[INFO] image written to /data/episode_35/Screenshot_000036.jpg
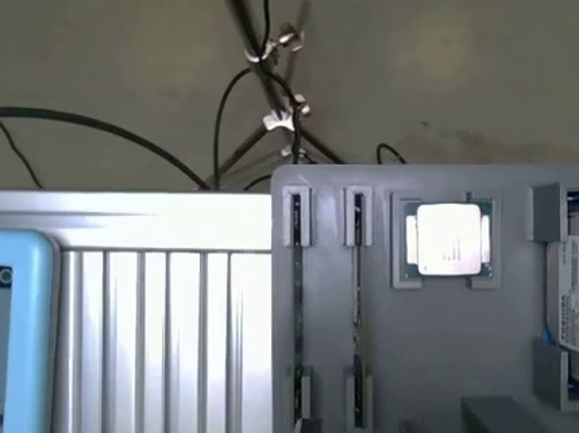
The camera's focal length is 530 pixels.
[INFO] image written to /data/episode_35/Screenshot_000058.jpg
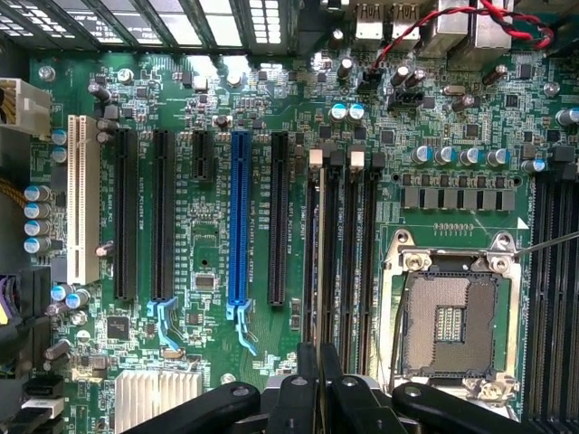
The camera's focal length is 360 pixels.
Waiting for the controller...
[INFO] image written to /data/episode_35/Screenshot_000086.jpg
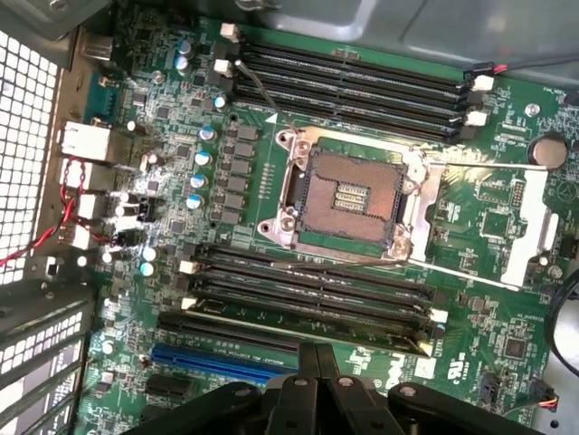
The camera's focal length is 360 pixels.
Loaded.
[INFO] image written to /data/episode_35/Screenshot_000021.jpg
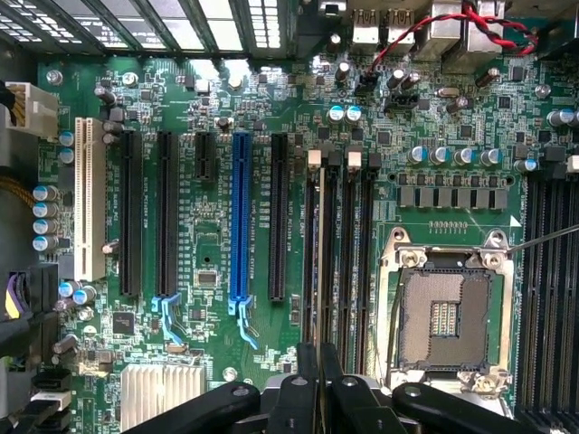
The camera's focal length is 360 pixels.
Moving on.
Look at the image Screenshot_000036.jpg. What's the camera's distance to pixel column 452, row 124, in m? 1.175m
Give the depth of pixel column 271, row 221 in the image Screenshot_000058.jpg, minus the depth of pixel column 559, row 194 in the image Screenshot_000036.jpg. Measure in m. -0.095m
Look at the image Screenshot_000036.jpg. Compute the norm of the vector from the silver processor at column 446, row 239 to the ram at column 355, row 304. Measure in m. 0.067m
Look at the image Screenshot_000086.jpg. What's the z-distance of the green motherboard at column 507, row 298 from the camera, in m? 0.220m
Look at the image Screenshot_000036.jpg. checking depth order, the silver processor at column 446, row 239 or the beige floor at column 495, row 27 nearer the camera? the silver processor
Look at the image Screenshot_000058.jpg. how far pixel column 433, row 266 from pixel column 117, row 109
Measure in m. 0.190m
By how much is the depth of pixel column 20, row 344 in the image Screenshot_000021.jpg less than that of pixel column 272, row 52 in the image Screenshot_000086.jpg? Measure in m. 0.066m
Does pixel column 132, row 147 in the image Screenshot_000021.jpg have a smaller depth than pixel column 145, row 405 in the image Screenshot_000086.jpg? yes
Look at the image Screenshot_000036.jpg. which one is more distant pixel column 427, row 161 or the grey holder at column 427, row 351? pixel column 427, row 161
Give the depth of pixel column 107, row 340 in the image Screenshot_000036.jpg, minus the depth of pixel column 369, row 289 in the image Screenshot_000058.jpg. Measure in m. 0.147m
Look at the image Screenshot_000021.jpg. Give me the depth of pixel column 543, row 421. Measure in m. 0.196m
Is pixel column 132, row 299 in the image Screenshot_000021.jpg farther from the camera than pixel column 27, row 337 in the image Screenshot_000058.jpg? yes
